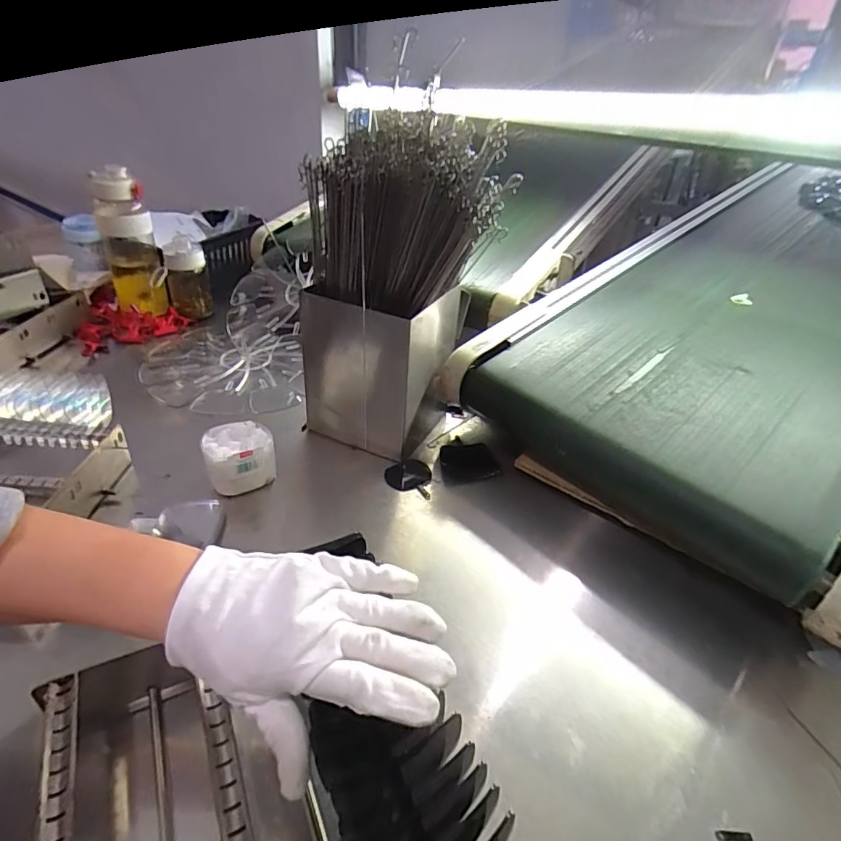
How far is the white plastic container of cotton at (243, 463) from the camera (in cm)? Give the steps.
Opposite edges: (230, 422), (250, 492)
Actual size ≈ 8.8 cm
Size in the image = √((250 - 230)² + (492 - 422)²) = 73 px
Focal length ≈ 490 px
Distance = focal length × actual size / size in the image = 490 × 8.8 / 73 = 59.1 cm
